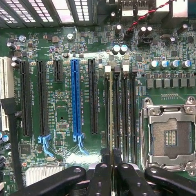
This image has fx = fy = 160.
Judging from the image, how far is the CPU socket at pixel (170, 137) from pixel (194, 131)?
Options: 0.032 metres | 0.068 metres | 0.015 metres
0.032 metres
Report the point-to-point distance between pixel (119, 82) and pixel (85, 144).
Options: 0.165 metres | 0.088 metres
0.088 metres
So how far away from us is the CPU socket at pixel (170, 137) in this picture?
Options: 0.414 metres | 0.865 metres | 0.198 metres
0.198 metres
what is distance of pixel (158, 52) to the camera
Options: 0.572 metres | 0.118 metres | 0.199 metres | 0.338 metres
0.199 metres
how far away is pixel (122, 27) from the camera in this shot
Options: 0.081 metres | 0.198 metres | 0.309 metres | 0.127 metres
0.198 metres
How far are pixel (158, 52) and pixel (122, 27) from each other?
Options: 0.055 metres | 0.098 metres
0.055 metres
